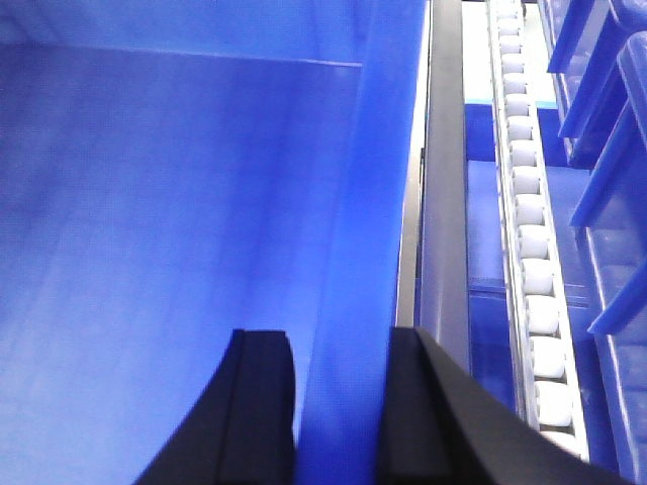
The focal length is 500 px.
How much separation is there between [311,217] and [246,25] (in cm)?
12.8

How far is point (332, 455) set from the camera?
0.282 feet

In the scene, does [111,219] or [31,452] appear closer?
[31,452]

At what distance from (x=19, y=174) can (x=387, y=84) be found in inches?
10.96

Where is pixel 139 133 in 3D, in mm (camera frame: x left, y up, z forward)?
(118, 60, 323)

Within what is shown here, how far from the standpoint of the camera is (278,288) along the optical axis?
0.902ft

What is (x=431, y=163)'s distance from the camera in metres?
0.445

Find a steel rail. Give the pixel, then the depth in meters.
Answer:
(444, 201), 0.425 meters

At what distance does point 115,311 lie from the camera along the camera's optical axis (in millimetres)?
276

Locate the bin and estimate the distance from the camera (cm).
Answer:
(152, 201), 30.3 cm

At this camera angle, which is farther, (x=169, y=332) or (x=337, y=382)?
(x=169, y=332)

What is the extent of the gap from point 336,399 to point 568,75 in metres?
0.551

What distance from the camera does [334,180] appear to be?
1.005 feet

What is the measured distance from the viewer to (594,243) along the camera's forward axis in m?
0.428

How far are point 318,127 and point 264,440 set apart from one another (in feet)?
0.849

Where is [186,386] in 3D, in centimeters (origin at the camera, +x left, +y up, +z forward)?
(6.9, -8.1, 25.4)

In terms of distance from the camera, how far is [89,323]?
0.275m

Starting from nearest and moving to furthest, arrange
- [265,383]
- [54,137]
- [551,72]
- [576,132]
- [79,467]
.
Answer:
[265,383] → [79,467] → [54,137] → [576,132] → [551,72]

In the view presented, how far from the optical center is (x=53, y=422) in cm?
25.5
